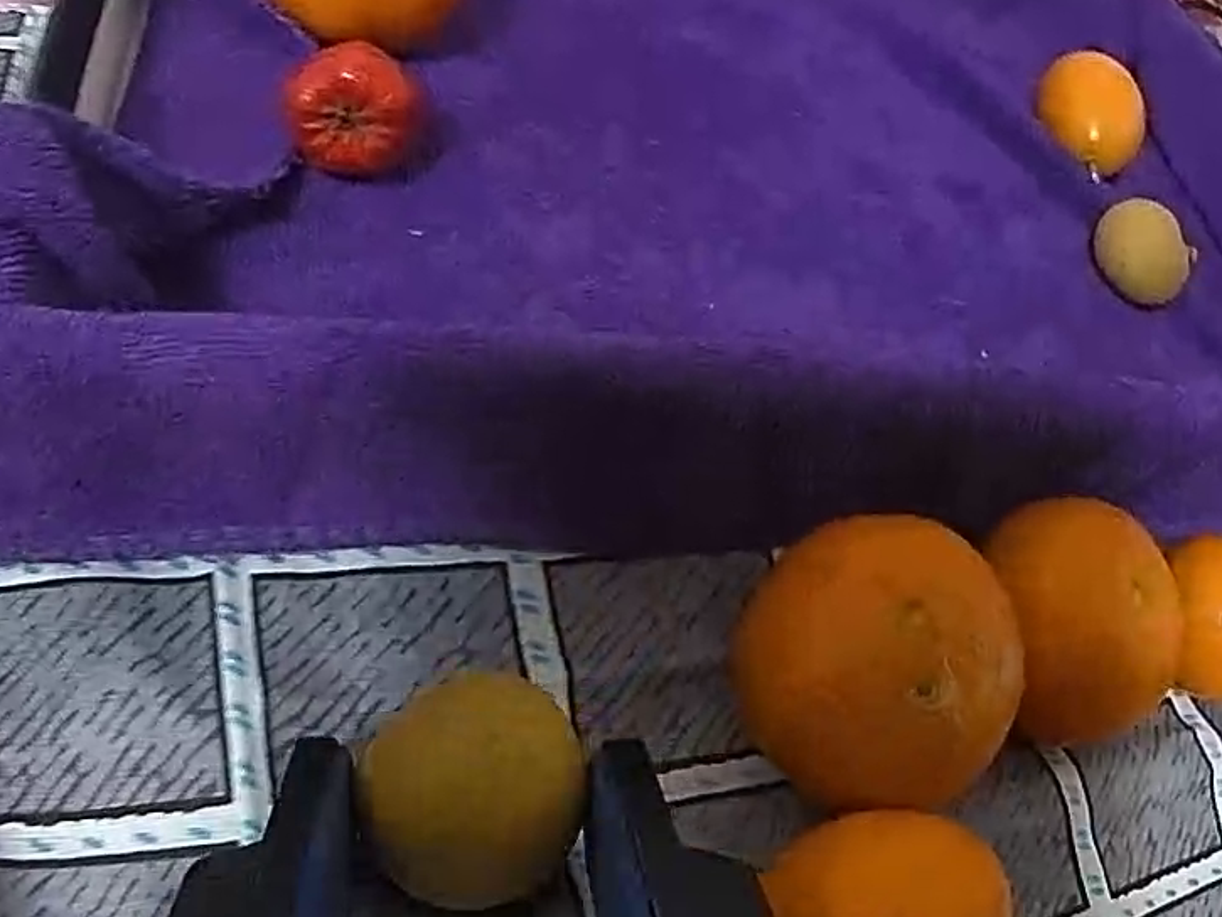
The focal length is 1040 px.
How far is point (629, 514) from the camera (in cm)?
14.3
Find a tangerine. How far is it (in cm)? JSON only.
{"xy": [872, 656], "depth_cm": 12.0}
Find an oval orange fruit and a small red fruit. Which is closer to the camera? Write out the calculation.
Oval orange fruit: pixel (900, 892), depth ≈ 10.8 cm
Small red fruit: pixel (358, 108), depth ≈ 16.5 cm
Comparison: 10.8 < 16.5
Answer: oval orange fruit
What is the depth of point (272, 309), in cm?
16.0
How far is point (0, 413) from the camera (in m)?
0.12
